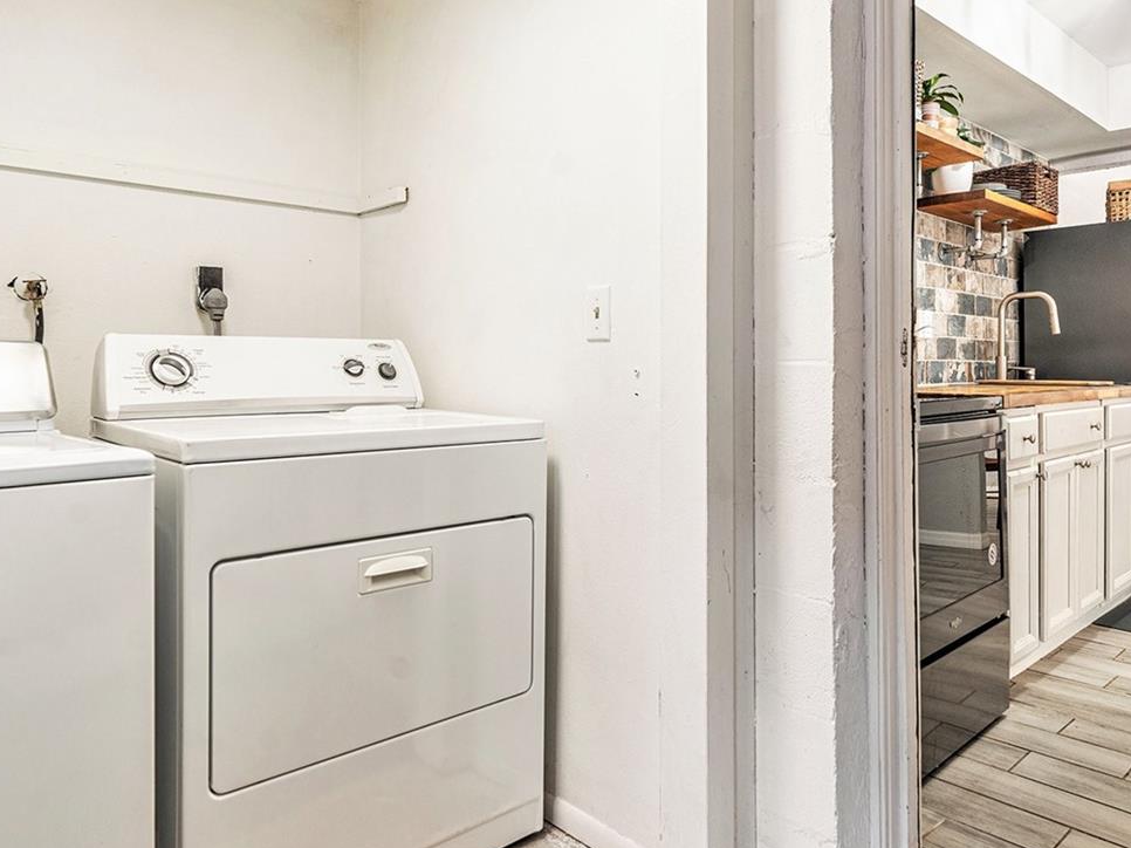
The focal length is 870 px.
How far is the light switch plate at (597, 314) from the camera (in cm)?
174.0
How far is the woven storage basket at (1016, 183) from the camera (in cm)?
376.8
